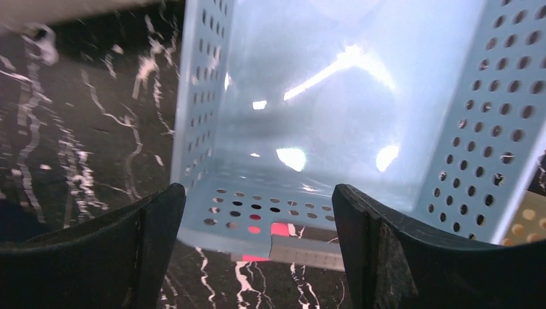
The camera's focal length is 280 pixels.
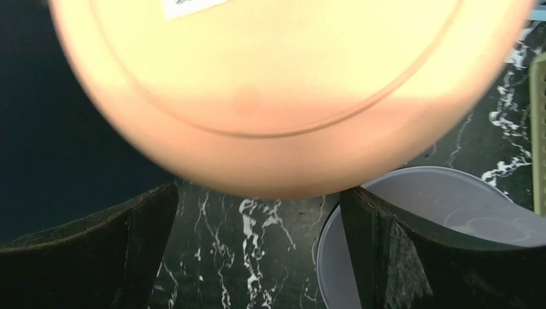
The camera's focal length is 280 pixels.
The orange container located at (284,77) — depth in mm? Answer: approximately 105 millimeters
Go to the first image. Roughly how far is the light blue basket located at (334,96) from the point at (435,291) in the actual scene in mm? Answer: approximately 188 millimeters
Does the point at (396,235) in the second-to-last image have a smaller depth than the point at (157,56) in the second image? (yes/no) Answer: yes
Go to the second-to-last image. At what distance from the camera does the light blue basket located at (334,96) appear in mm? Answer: approximately 231 millimeters
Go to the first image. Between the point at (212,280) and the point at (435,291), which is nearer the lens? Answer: the point at (435,291)
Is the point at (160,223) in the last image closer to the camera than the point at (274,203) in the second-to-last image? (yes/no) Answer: yes
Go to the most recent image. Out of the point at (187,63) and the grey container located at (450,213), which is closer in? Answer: the point at (187,63)
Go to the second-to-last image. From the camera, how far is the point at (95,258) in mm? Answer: approximately 71 millimeters
